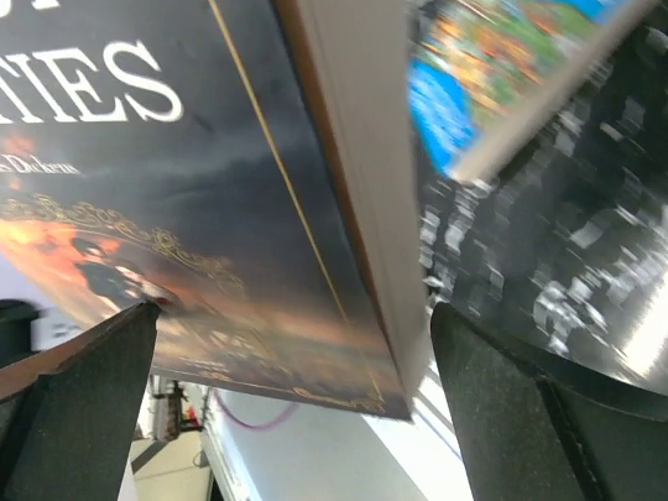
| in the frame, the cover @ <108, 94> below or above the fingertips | Above. |
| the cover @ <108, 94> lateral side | Left. |
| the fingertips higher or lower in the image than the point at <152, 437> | Higher. |
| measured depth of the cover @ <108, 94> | 8.6 cm. |
